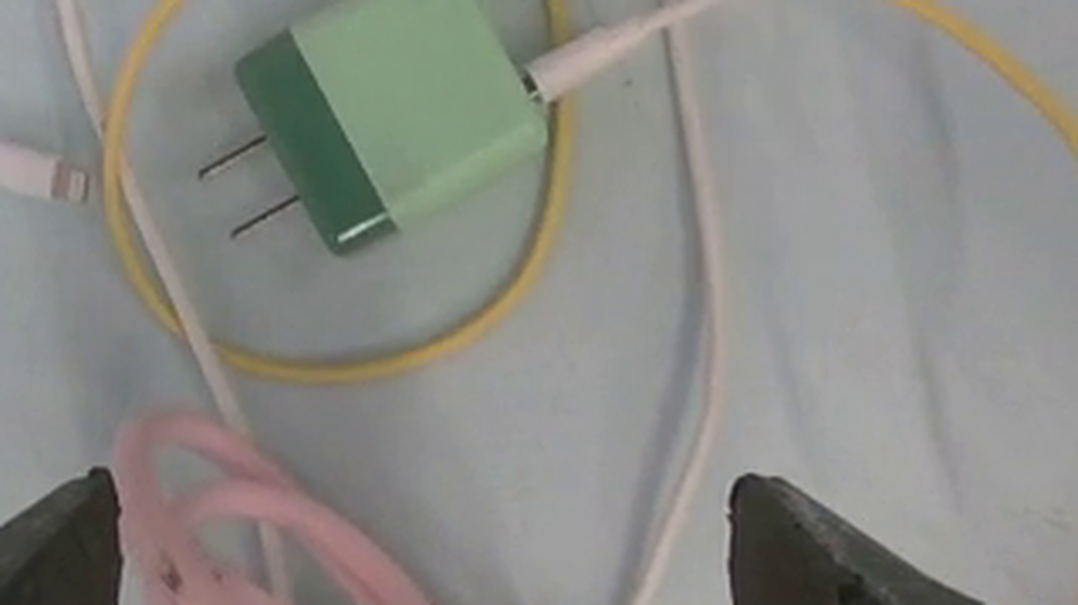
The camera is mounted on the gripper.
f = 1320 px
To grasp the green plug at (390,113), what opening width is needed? approximately 45 mm
